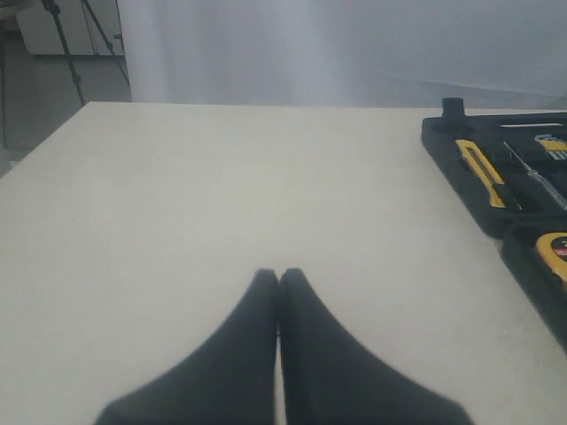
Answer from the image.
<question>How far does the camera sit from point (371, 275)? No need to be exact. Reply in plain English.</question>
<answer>Looks like 14 inches.</answer>
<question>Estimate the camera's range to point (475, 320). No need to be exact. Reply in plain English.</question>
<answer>Close to 13 inches.</answer>
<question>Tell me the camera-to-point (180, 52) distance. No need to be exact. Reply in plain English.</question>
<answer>It's 35 inches away.</answer>
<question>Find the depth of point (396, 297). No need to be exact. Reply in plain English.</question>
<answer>That's 14 inches.</answer>
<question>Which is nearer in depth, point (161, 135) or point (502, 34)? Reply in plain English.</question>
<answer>I'd say point (161, 135).</answer>
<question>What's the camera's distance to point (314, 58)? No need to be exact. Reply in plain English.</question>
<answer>Somewhere near 35 inches.</answer>
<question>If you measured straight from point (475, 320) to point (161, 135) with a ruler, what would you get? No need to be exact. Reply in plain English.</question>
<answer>I get 18 inches.</answer>
